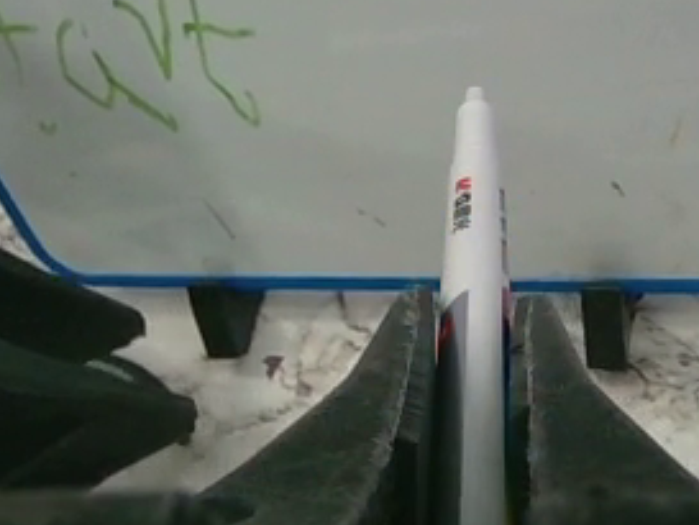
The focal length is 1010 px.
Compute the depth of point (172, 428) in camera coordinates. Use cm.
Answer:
roughly 32.4 cm
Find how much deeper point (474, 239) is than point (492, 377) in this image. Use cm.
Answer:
roughly 3.1 cm
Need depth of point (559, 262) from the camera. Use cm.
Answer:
roughly 32.0 cm
